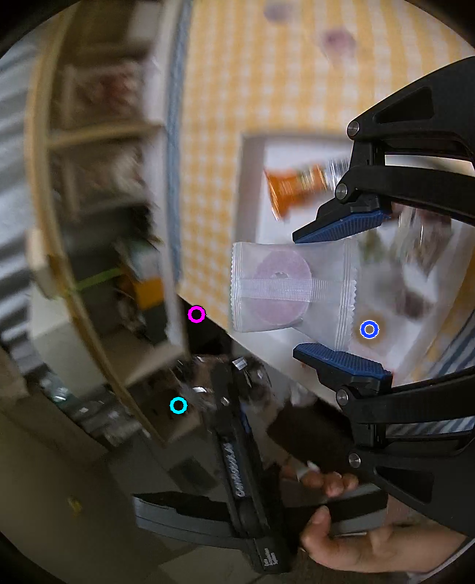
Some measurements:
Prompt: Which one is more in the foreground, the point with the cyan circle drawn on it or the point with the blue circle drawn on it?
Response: The point with the blue circle drawn on it

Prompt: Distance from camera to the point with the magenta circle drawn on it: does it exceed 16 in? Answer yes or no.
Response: Yes

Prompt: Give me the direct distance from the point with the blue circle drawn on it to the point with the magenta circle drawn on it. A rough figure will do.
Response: 23 in

